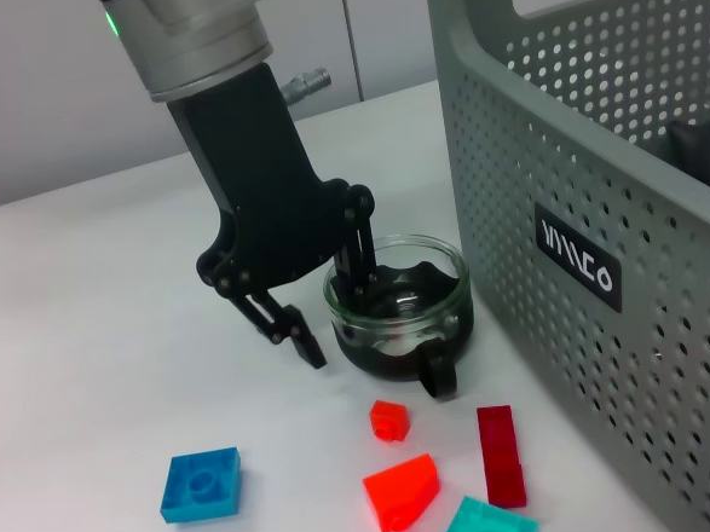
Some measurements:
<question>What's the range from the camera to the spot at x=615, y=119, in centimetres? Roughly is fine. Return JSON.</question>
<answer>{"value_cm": 45}</answer>
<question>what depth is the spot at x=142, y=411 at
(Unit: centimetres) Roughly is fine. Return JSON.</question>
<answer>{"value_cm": 40}</answer>
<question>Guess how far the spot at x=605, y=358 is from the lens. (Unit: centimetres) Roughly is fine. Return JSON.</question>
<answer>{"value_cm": 28}</answer>
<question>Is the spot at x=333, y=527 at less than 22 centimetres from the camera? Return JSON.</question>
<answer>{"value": false}</answer>
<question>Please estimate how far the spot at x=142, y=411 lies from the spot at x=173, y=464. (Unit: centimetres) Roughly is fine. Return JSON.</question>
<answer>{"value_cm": 6}</answer>
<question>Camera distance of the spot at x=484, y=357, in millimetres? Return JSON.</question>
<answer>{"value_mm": 380}</answer>
